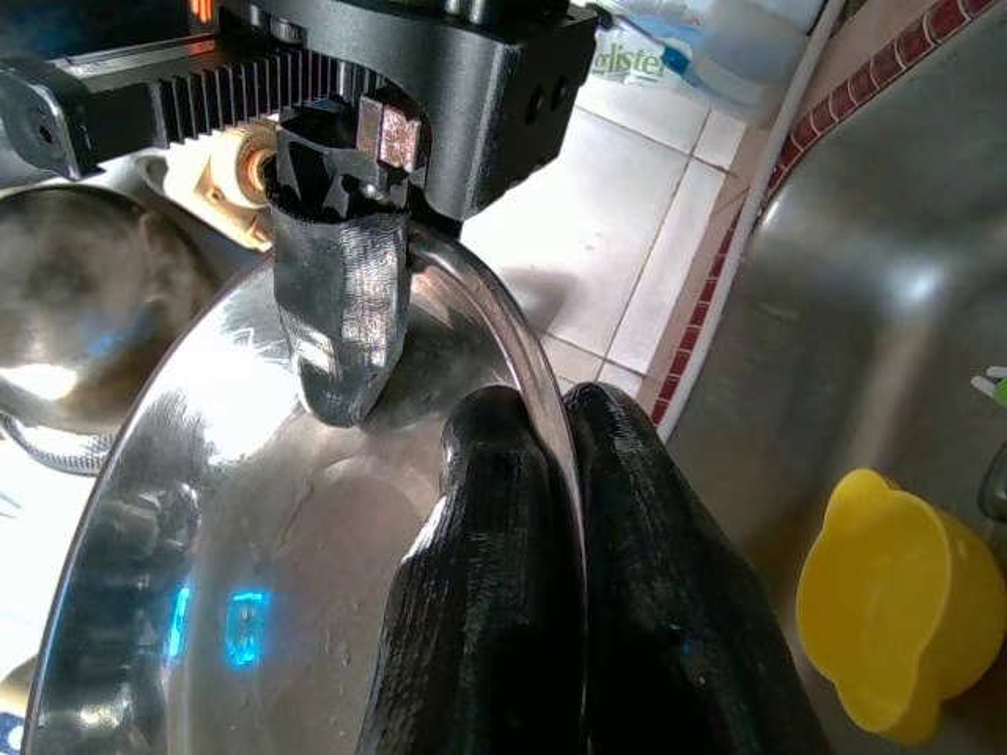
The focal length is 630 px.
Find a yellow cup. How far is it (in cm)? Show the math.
Location: (897, 614)
Opposite edges: (840, 701), (949, 513)
Size in the image = sqrt((949 - 840)**2 + (701 - 513)**2) = 217 px
Real size ~ 11.0 cm
Distance = focal length * real size / size in the image = 630 * 11.0 / 217 = 31.9 cm
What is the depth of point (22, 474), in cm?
51.2
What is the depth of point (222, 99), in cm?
8.9
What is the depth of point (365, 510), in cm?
16.3
